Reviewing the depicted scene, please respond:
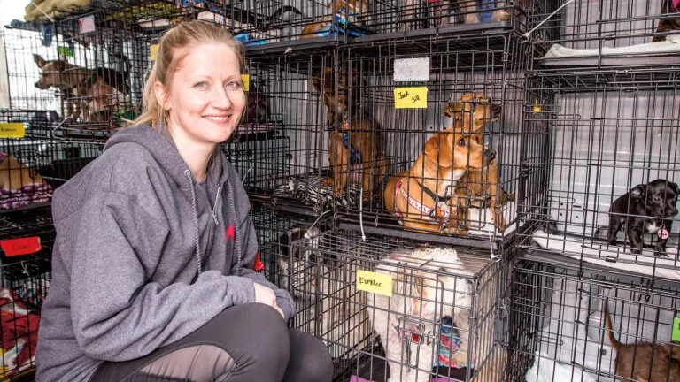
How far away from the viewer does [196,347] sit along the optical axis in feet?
4.01

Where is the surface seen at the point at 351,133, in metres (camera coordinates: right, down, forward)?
(0.06, -0.31, 2.45)

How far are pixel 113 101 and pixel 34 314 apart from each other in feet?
4.80

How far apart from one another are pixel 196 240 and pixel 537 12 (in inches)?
78.2

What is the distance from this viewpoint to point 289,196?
259 centimetres

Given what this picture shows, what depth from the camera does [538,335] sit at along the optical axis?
8.90 feet

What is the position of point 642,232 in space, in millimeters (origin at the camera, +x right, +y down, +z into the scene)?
(1334, 182, 2033)

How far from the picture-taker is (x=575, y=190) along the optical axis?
2701 millimetres

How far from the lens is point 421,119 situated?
9.51 ft

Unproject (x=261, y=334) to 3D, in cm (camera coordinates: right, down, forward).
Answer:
(-22, 40, 127)

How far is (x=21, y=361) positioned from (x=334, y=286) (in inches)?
63.7

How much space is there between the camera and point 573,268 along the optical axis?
2.08 meters

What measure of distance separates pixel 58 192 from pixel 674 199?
244 centimetres

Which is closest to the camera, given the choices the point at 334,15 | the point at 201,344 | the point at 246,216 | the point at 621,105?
the point at 201,344

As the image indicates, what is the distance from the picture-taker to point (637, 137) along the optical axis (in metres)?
2.54

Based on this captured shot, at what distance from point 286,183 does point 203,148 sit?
4.07ft

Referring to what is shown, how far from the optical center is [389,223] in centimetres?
243

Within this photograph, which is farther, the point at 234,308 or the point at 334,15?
the point at 334,15

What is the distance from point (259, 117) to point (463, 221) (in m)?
1.49

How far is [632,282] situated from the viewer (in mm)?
2424

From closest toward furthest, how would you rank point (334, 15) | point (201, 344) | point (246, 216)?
point (201, 344), point (246, 216), point (334, 15)

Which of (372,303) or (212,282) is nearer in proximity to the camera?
(212,282)

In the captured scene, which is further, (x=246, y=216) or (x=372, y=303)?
(x=372, y=303)
